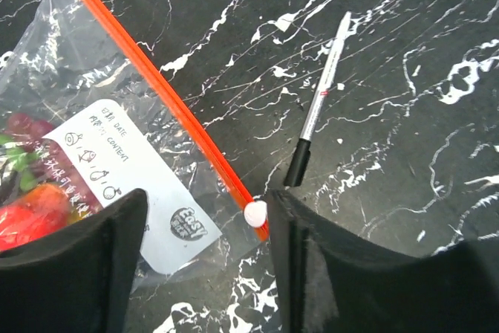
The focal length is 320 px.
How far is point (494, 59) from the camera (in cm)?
26.6
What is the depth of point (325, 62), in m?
0.285
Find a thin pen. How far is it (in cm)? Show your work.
Location: (321, 99)
Edges: (291, 187), (350, 14)
Apparent span = √((350 - 291)² + (187 - 14)²) = 183 px
True span ≈ 16.1 cm
Distance from the camera = focal length · true span / apparent span = 320 · 16.1 / 183 = 28.2 cm
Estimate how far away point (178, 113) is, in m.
0.236
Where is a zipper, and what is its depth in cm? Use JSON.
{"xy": [162, 95], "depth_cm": 23.9}
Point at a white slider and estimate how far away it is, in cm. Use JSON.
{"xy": [254, 213], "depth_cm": 21.0}
